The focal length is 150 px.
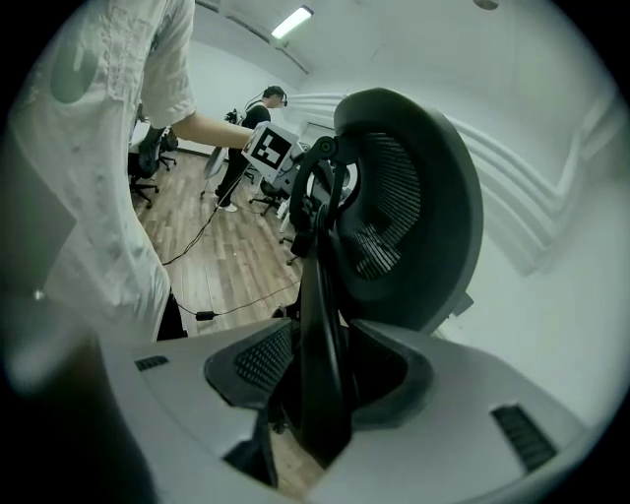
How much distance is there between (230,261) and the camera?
127.2 cm

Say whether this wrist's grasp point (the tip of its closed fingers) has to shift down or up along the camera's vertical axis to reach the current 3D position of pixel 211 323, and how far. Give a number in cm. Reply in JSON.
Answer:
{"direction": "down", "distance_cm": 43.5}

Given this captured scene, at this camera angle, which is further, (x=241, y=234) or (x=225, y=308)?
(x=241, y=234)

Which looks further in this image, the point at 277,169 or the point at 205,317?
the point at 205,317

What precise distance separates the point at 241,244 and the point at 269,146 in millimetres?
1493

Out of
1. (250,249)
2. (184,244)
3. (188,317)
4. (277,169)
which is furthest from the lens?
(250,249)

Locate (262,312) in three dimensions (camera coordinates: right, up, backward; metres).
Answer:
(-0.417, -0.495, -1.078)

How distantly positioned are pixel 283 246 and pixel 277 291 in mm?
695

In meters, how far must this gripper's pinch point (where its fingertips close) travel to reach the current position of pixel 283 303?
1.245

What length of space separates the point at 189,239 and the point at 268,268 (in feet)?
2.718

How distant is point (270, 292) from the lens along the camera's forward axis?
1260 millimetres

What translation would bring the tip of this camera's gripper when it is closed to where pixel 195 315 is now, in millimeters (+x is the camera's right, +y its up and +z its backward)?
(-792, -387, -676)

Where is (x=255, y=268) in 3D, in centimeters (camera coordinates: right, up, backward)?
(-58.1, -18.1, -137.2)

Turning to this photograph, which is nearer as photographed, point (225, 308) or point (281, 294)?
point (225, 308)

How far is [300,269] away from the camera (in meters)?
1.711

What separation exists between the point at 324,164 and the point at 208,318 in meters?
1.109

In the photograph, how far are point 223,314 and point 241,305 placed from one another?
0.498ft

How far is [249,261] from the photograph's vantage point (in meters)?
1.400

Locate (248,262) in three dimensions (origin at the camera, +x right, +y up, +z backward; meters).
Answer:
(-0.656, -0.126, -1.381)

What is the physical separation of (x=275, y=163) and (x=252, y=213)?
2.077 metres

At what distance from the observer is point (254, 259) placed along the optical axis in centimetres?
145.2

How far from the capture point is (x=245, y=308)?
3.369ft

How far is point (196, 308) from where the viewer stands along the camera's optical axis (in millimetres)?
812

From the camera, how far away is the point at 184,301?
2.601ft

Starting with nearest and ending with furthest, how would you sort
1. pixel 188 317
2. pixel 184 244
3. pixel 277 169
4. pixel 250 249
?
pixel 277 169 < pixel 188 317 < pixel 184 244 < pixel 250 249

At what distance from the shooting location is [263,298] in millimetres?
1176
